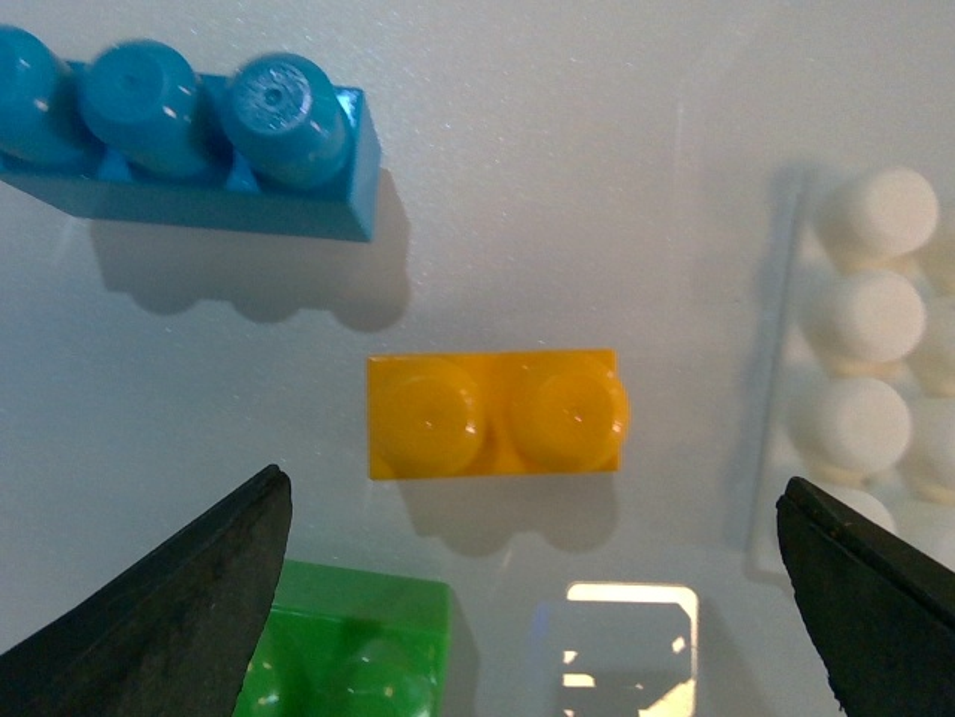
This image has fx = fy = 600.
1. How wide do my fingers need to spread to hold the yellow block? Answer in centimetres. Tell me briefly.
Best guess: 2.9 cm.
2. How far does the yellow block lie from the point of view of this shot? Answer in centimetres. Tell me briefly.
About 14.2 cm from the camera.
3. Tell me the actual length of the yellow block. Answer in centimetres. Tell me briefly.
Best guess, 5.6 cm.
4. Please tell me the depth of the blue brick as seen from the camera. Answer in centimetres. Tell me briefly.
Close to 13.6 cm.
